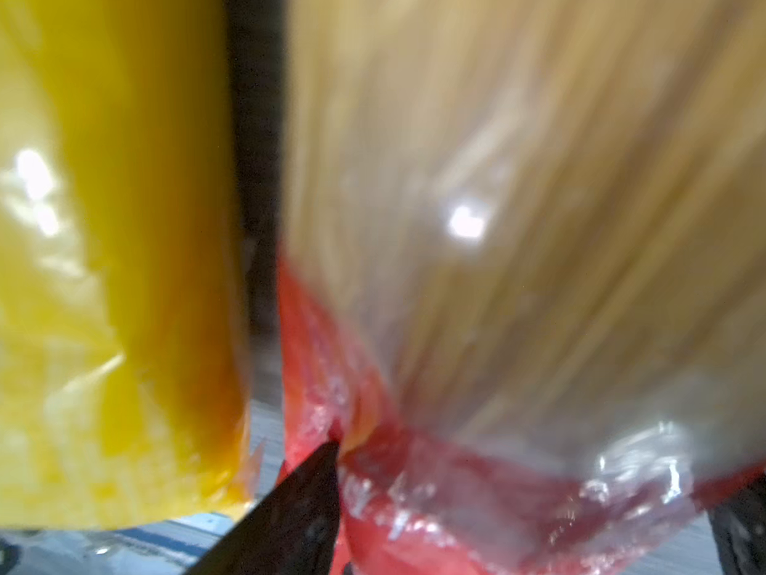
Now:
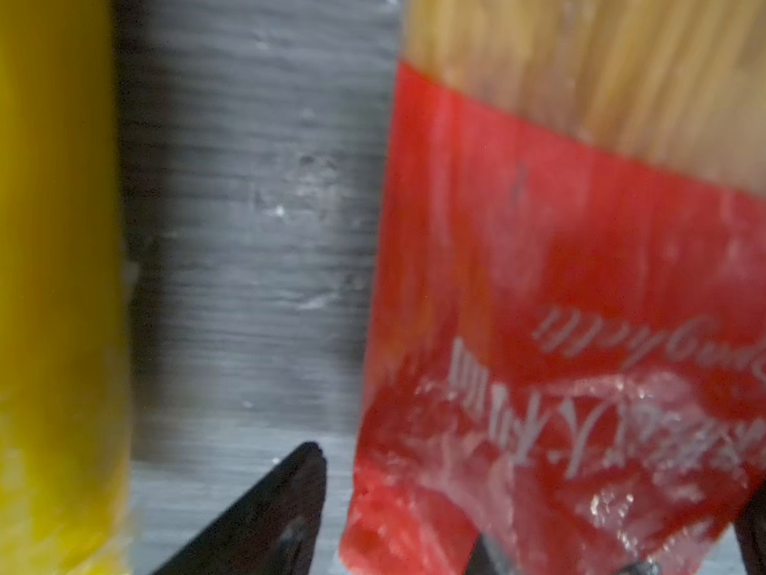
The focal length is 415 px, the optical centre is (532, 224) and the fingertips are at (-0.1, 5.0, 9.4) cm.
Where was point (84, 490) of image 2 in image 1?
[214, 438]
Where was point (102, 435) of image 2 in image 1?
[227, 391]
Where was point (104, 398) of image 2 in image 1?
[228, 360]
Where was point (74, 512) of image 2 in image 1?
[207, 457]
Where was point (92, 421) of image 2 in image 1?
[218, 381]
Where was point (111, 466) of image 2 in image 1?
[235, 415]
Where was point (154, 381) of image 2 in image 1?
[268, 338]
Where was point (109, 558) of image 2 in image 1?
[236, 488]
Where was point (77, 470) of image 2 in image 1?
[208, 423]
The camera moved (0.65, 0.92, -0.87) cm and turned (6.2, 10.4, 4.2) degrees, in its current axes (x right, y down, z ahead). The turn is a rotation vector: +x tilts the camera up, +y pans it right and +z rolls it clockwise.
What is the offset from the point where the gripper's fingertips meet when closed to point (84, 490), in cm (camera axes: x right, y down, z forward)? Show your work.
Same point in image 1: (214, 438)
Lens distortion: small
With the camera's turn undone = (214, 438) rotated by (-6.2, -10.4, -4.2) degrees = (64, 580)
Parallax in y = 580 - 490 = 90 px
Pixels from centre = 580 - 224 = 356 px
Depth = (focal length × move down - pixels from centre × move ahead) / parallax = (415 × 0.92 - 356 × (-0.87)) / 90 = (381.8 - (-309.72)) / 90 = 691.52 / 90 = 7.7 cm
Right of the camera ≈ -8.4 cm
Down from the camera ≈ 4.6 cm
From the fingertips = (right, down, depth) - fingertips = (-8.4, 4.6, 7.7) - (-0.1, 5.0, 9.4) = (-8.3, -0.4, -1.7) cm
Between the fingers? no
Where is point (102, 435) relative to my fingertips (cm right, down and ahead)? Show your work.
Same point in image 1: (227, 391)
Lens distortion: small
With the camera's turn undone = (227, 391) rotated by (-6.2, -10.4, -4.2) degrees = (85, 513)
Parallax in y = 513 - 435 = 78 px
Pixels from centre = 513 - 224 = 289 px
Depth = (focal length × move down - pixels from centre × move ahead) / parallax = (415 × 0.92 - 289 × (-0.87)) / 78 = (381.8 - (-251.43)) / 78 = 633.23 / 78 = 8.1 cm
Right of the camera ≈ -8.4 cm
Down from the camera ≈ 3.9 cm
From the fingertips = (right, down, depth) - fingertips = (-8.4, 3.9, 8.1) - (-0.1, 5.0, 9.4) = (-8.3, -1.1, -1.3) cm
Between the fingers? no
